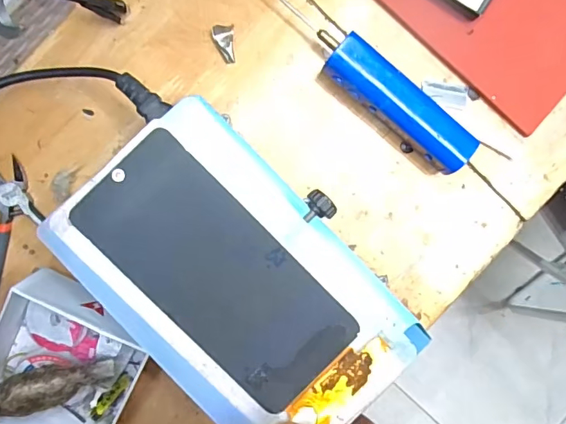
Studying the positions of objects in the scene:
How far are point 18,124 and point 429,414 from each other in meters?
1.095

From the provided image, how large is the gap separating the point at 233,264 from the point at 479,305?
103.7 cm

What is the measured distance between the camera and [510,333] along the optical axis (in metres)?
1.135

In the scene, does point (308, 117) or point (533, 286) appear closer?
point (308, 117)

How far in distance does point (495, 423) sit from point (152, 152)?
1.199 metres

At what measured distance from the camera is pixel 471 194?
39.5 centimetres

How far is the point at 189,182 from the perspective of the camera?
9.57 inches

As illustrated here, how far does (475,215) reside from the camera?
396 mm

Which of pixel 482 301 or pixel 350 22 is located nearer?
pixel 350 22

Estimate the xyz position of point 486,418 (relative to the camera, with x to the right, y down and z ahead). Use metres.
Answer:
(0.487, 0.494, 1.145)

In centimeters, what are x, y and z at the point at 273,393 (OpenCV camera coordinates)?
(-0.5, 9.7, 25.5)

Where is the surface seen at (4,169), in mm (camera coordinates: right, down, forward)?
(-209, -32, 360)

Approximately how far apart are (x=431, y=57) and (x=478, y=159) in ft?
0.300

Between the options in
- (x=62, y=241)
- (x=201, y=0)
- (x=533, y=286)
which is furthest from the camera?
(x=533, y=286)

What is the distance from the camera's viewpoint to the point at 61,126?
36.5 centimetres

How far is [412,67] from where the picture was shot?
15.14 inches

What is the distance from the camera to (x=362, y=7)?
1.222ft

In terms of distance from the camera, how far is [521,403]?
3.779 feet

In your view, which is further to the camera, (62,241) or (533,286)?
(533,286)

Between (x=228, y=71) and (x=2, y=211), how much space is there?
19.9 cm

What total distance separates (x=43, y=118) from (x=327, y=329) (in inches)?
10.62

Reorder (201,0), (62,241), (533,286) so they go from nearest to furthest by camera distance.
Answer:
(62,241) → (201,0) → (533,286)

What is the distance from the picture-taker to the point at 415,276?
15.62 inches
